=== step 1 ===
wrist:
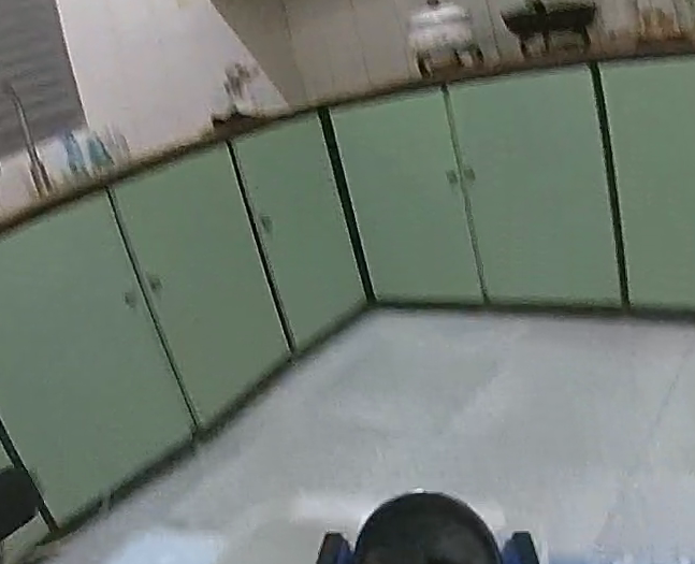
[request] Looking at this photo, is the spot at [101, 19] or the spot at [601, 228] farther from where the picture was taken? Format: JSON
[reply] {"value": "spot at [101, 19]"}
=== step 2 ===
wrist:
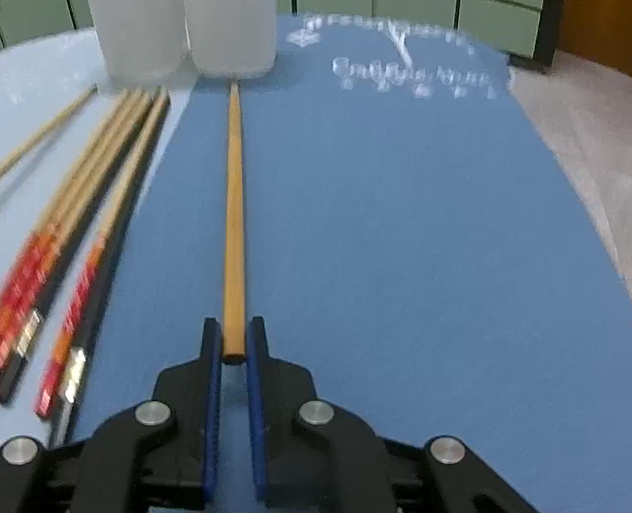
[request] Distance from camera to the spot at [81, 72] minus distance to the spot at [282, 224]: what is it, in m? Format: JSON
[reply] {"value_m": 0.12}
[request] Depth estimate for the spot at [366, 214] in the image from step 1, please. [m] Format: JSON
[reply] {"value_m": 2.27}
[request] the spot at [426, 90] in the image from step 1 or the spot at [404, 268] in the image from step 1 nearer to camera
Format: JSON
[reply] {"value": "spot at [426, 90] in the image from step 1"}
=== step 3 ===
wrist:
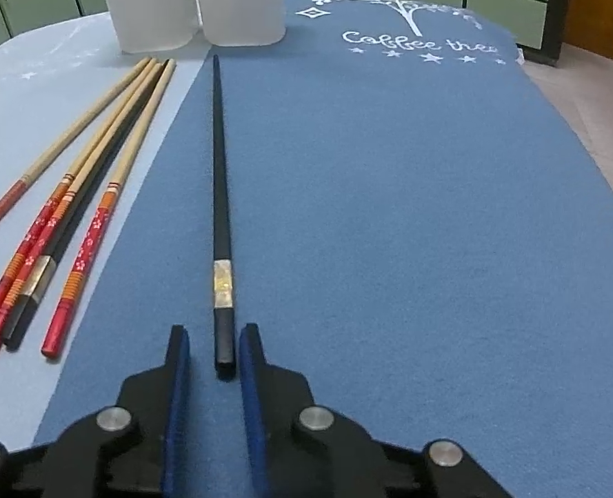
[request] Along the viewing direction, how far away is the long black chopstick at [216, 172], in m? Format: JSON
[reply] {"value_m": 0.18}
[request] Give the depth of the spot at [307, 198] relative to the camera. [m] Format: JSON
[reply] {"value_m": 0.18}
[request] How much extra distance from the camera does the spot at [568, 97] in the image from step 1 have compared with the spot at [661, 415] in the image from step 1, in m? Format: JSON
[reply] {"value_m": 0.35}
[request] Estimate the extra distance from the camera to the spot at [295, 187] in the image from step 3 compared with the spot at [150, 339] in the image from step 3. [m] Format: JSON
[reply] {"value_m": 0.05}
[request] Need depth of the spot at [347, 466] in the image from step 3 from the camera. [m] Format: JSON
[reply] {"value_m": 0.07}
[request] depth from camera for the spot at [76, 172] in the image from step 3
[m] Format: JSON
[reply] {"value_m": 0.19}
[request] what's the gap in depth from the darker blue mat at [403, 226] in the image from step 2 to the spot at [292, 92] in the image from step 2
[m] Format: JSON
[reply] {"value_m": 0.08}
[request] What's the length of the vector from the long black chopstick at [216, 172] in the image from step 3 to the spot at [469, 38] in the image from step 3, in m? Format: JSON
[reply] {"value_m": 0.27}
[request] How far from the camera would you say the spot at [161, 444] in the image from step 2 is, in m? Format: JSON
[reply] {"value_m": 0.07}
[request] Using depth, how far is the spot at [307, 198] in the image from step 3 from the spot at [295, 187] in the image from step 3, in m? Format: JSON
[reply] {"value_m": 0.01}
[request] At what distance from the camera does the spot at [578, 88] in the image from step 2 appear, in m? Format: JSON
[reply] {"value_m": 1.56}
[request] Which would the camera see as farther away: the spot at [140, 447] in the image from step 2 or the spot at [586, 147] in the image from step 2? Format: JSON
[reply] {"value": "spot at [586, 147] in the image from step 2"}
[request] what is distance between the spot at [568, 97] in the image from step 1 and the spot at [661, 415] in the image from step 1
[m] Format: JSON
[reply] {"value_m": 0.88}
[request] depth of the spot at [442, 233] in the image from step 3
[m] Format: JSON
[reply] {"value_m": 0.16}
